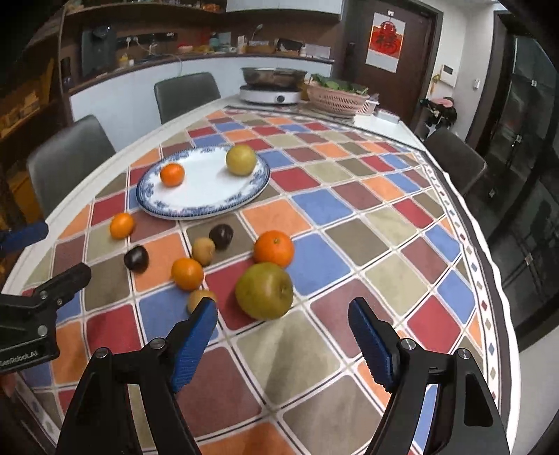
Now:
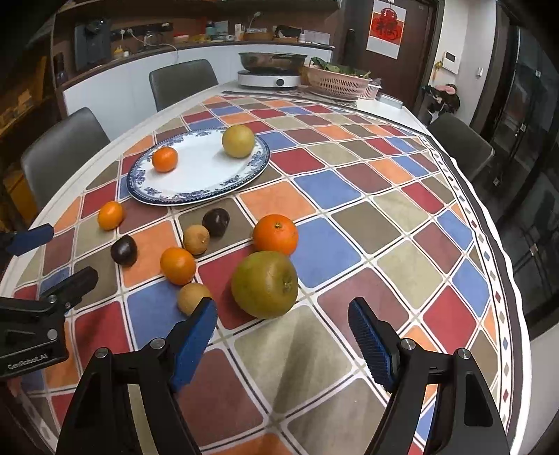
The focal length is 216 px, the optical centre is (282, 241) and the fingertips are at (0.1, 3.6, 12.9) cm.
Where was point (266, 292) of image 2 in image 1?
[265, 298]
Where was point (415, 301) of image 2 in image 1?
[400, 309]
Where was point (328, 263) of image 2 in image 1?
[321, 274]
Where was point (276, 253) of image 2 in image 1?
[274, 264]
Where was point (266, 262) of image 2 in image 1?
[265, 272]
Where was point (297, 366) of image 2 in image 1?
[292, 363]
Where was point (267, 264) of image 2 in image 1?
[266, 274]
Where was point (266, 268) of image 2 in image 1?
[265, 278]
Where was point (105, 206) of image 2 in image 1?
[116, 216]
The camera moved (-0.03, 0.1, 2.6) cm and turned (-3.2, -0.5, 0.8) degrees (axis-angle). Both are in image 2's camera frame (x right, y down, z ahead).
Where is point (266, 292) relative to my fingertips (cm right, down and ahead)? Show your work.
Same point in image 1: (265, 298)
Lens distortion: small
With the camera's turn undone = (265, 298) rotated by (3.2, 0.5, -0.8) degrees = (268, 285)
Shift in y = 285 − 292 = -7 px, too small to triangulate
Depth by eye ≈ 13.3 cm
Right of the camera = (x − centre x) × depth / focal length = (266 − 282) × 13.3 / 216 = -1.0 cm
Down from the camera = (y − centre y) × depth / focal length = (292 − 241) × 13.3 / 216 = 3.1 cm
From the fingertips = (right, down, depth) − fingertips = (-1.0, 3.1, 13.3) − (0.1, 3.6, 12.9) = (-1.1, -0.5, 0.4) cm
Between the fingers? yes
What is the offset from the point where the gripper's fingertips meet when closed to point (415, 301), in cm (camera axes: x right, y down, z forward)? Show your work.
Same point in image 1: (400, 309)
Lens distortion: too large to triangulate
Depth by eye ≈ 17.7 cm
Right of the camera ≈ 13.0 cm
Down from the camera ≈ 5.9 cm
From the fingertips = (right, down, depth) − fingertips = (13.0, 5.9, 17.7) − (0.1, 3.6, 12.9) = (12.9, 2.3, 4.8) cm
Between the fingers? no
